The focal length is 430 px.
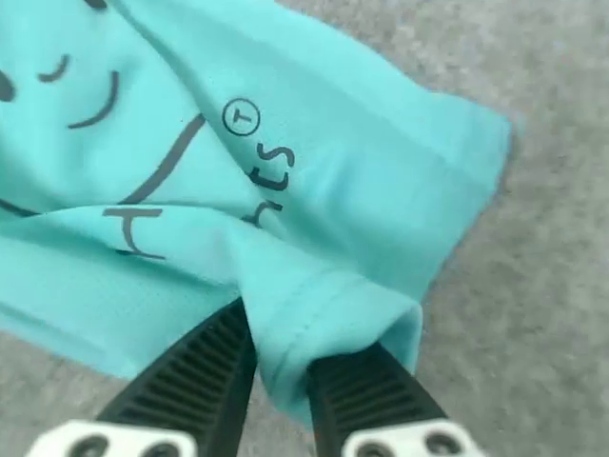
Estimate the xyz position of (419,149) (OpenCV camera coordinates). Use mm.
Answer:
(34, -26, 138)

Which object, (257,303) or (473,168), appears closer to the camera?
(257,303)

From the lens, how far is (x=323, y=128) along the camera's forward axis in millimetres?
138

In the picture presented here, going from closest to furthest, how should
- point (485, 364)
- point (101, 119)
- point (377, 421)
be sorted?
point (377, 421) → point (101, 119) → point (485, 364)

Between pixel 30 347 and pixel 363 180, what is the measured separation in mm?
118

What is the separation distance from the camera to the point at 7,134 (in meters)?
0.13

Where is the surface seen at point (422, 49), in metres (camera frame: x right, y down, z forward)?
(0.037, -0.060, 0.145)

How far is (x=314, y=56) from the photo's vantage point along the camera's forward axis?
13.7 centimetres

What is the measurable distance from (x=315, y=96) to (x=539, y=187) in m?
0.08

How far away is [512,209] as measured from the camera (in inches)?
5.93

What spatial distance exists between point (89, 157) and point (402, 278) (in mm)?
104

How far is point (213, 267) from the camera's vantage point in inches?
4.87

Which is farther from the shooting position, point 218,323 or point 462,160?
point 462,160

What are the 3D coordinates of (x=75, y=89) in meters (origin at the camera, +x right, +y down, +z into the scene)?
(-0.071, -0.042, 0.129)

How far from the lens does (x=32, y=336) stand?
132 millimetres

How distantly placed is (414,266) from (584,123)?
81mm

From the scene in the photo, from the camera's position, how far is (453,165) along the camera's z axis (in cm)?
13.9

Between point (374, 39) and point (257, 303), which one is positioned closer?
point (257, 303)

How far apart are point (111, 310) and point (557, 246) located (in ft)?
0.48

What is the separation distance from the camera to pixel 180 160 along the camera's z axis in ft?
0.43

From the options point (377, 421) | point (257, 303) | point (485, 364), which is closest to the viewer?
point (377, 421)

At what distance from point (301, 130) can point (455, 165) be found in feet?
0.17

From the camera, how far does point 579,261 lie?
0.505ft
